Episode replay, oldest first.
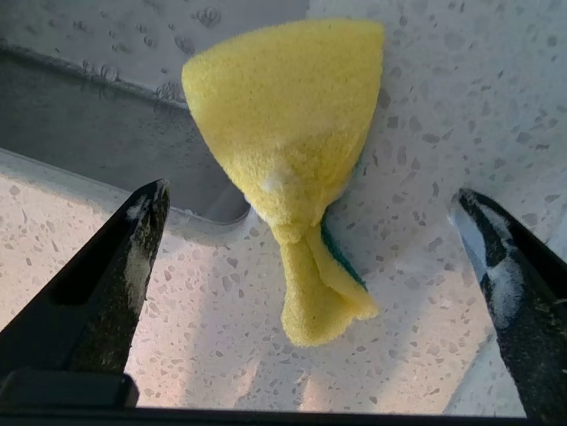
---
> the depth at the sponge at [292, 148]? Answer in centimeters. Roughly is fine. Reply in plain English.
Its depth is about 11 cm.
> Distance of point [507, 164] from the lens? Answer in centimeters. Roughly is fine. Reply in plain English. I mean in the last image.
Around 12 cm.
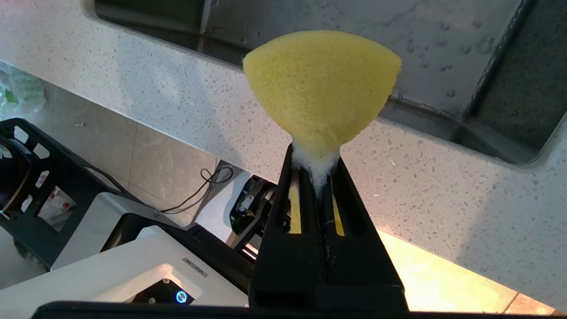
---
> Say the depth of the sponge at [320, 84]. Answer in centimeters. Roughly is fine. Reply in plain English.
Around 10 cm.
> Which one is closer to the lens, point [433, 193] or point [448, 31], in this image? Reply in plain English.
Point [433, 193] is closer to the camera.
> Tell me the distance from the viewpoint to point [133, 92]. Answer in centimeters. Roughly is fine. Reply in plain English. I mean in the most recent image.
Around 34 cm.
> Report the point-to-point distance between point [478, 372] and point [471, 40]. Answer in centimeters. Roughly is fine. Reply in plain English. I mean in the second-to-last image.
They're about 12 cm apart.
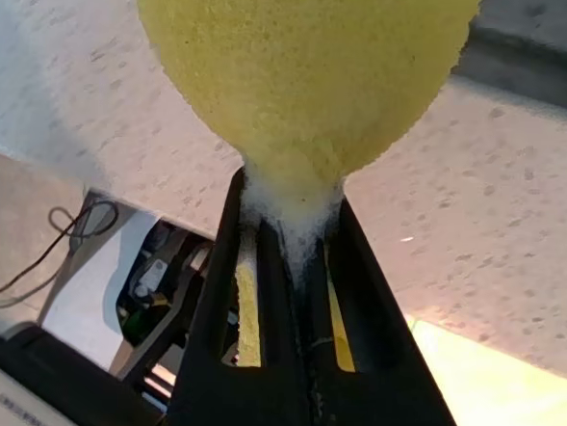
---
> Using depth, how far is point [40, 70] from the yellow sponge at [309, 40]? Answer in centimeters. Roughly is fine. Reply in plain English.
Best guess: 24 cm.
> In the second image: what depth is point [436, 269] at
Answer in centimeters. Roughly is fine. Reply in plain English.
Point [436, 269] sits about 113 cm away.
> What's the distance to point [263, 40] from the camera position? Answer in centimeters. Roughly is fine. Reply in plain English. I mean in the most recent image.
Around 10 cm.
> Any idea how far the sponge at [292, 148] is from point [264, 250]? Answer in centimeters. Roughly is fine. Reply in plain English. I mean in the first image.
Roughly 5 cm in a straight line.
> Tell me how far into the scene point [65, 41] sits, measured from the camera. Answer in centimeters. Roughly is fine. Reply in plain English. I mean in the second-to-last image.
Roughly 36 cm.
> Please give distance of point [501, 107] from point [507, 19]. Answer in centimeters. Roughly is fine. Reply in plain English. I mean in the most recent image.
Straight line: 22 cm.
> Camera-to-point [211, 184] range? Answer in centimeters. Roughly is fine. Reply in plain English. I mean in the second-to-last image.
It's 113 cm away.
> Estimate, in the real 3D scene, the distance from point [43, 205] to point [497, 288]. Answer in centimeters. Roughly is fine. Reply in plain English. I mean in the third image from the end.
Approximately 16 cm.
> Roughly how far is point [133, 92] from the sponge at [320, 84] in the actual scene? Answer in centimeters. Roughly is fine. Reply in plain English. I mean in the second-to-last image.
approx 32 cm
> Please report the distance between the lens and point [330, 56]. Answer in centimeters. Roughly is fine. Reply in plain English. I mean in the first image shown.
It's 11 cm away.
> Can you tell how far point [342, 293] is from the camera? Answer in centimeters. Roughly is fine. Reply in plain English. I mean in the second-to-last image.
Around 6 cm.
